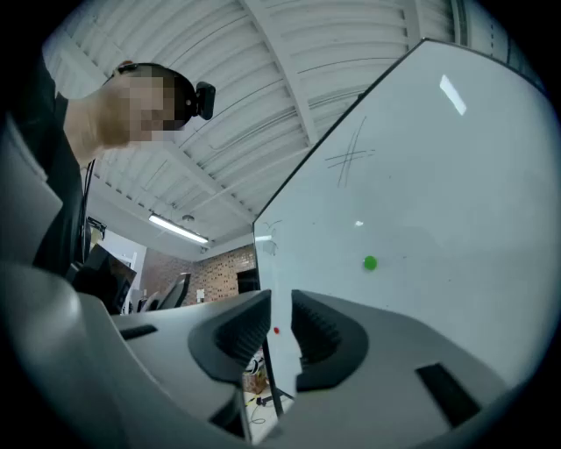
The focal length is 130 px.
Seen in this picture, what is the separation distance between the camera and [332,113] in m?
1.229

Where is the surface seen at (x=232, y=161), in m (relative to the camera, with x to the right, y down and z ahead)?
(-0.613, -0.791, 1.580)

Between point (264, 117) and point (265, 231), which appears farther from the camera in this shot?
point (264, 117)

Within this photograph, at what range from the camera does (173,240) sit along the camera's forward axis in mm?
2797

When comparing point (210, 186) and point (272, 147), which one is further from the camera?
point (210, 186)

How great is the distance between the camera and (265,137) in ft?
4.548

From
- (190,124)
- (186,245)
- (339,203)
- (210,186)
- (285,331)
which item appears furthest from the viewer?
(186,245)

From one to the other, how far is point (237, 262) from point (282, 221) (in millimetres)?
2564

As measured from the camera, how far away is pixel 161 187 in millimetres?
1613

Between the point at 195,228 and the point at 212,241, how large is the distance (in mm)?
737

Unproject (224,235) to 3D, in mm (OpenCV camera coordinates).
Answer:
(-1363, 314, 3133)

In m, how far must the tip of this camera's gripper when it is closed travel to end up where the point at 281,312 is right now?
0.446

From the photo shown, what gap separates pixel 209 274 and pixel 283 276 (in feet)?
10.786

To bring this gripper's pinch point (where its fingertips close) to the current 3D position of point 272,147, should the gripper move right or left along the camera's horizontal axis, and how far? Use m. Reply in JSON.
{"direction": "left", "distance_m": 0.090}

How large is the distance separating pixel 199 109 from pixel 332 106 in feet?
5.249

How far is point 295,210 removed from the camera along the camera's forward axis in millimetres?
482

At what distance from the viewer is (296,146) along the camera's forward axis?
1542mm

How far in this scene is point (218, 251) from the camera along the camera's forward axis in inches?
121.90

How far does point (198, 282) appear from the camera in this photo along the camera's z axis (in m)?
3.061

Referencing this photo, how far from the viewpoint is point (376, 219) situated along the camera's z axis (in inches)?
9.87

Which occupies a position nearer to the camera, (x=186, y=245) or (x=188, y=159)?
(x=188, y=159)

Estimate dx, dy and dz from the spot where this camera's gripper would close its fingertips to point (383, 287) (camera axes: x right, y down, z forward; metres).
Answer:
(0.214, 0.076, 0.104)

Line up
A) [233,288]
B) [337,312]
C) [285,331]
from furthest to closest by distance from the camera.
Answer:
[233,288]
[285,331]
[337,312]

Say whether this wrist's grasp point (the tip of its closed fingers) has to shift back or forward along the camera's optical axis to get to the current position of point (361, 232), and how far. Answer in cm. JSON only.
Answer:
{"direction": "forward", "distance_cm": 16.8}

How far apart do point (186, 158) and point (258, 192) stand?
116.2cm

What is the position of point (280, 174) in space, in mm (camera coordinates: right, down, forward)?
(1, -712, 1909)

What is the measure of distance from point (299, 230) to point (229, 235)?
3.027 meters
